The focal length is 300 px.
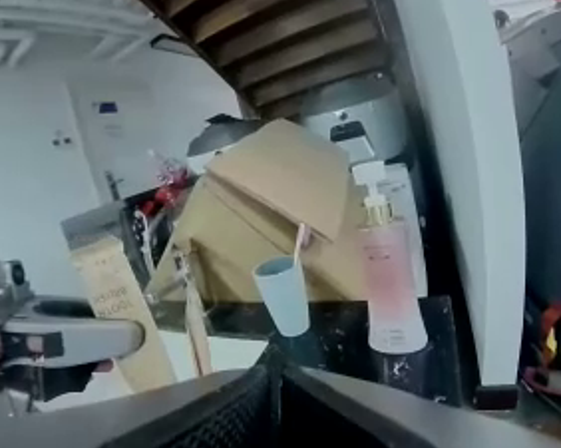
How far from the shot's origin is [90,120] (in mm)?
2487

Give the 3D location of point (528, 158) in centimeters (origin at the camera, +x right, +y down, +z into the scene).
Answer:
(66.0, -17.0, 65.7)

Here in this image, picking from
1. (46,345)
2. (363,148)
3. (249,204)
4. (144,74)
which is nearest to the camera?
(46,345)

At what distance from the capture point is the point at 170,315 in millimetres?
705

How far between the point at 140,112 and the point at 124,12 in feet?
3.67

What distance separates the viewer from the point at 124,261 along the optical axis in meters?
0.22

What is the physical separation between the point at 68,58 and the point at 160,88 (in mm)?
1098

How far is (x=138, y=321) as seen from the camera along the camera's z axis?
0.738 ft

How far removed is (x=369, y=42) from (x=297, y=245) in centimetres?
214.0

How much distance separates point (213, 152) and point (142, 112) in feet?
6.57

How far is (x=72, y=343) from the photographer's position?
186 millimetres

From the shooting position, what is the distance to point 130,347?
0.21 meters

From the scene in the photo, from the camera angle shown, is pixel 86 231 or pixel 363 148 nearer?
pixel 86 231

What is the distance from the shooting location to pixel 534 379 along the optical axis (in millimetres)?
674

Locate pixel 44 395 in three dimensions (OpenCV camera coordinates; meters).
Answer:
(-0.188, 0.139, 0.187)

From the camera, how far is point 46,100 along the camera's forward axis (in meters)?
2.12

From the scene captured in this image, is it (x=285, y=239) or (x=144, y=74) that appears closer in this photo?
(x=285, y=239)

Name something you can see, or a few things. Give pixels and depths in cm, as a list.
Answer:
- cup (283,293): 46.4 cm
